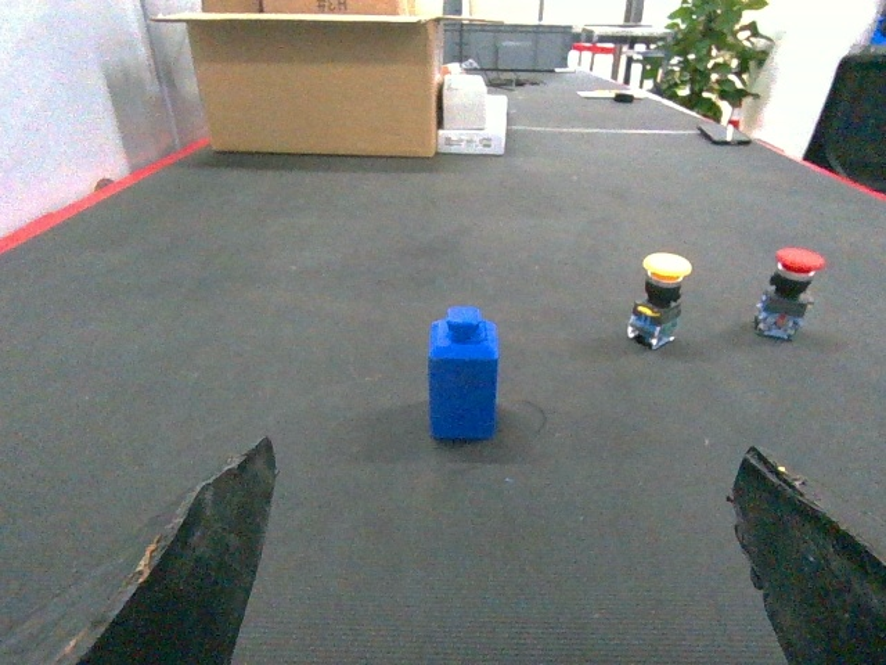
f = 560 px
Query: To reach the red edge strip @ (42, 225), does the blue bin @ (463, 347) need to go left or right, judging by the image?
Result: Left.
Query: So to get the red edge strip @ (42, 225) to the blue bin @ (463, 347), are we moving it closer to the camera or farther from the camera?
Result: Closer.
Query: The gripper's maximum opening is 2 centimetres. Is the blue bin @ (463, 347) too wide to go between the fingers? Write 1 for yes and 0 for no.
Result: 1
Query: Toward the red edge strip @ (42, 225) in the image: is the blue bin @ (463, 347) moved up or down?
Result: Up.
